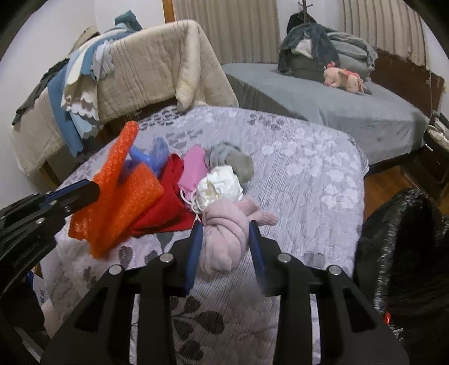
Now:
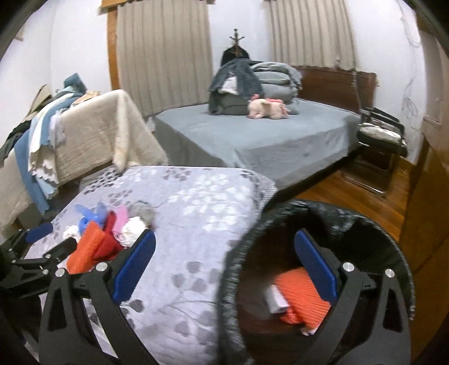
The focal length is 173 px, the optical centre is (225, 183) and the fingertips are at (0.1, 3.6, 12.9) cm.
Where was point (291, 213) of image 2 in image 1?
[411, 204]
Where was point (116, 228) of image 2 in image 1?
[183, 180]
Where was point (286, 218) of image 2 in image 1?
[406, 208]
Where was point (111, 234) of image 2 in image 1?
[175, 190]
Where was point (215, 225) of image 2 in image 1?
[337, 199]
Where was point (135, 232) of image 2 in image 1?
[225, 194]
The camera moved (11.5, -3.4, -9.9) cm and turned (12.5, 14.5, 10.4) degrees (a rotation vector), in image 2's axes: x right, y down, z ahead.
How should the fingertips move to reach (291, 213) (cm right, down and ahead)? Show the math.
In image 1: (411, 204)
Lens distortion: too large to triangulate
Estimated depth ≈ 27.9 cm
Right of the camera ≈ 11.5 cm
Down from the camera ≈ 5.1 cm
Offset = (right, down, depth) − fingertips = (11.5, 5.1, 27.9) − (0.1, 3.6, 12.9) = (11.4, 1.5, 15.0) cm
If I closed now, would that point be between the fingertips? no
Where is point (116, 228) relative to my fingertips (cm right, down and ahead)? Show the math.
In image 1: (183, 180)
Lens distortion: too large to triangulate
Estimated depth ≈ 26.7 cm
Right of the camera ≈ -20.2 cm
Down from the camera ≈ 8.2 cm
Offset = (right, down, depth) − fingertips = (-20.2, 8.2, 26.7) − (0.1, 3.6, 12.9) = (-20.3, 4.6, 13.8) cm
If I closed now, would that point be between the fingertips? no
